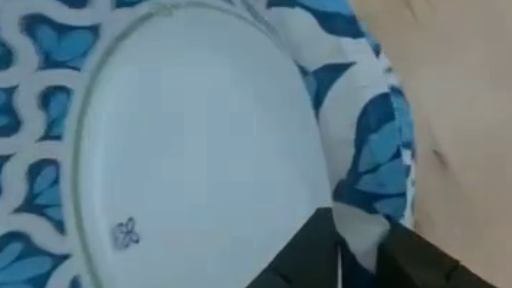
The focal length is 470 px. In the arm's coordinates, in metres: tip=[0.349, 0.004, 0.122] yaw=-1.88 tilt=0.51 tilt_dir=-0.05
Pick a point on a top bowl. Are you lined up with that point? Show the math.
Top bowl: pixel (163, 156)
Where the gripper would land: (357, 213)
Error right in the picture ≈ -0.066 m
Error up in the picture ≈ 0.021 m
Picture right, in the arm's axes = (cos(yaw), sin(yaw)) = (cos(-1.88), sin(-1.88)) = (-0.304, -0.953)
Picture up, in the arm's axes = (-sin(yaw), cos(yaw)) = (0.953, -0.304)
Move = error right * picture right + error up * picture up = -0.066 * (-0.304, -0.953) + 0.021 * (0.953, -0.304) = (0.040, 0.057) m
Target = tip + move = (0.349, 0.004) + (0.040, 0.057) = (0.389, 0.061) m
Length of the move = sqrt(0.040^2 + 0.057^2) = 0.070 m
Lined up (within 0.02 m)? 0.070 >= 0.02, so no
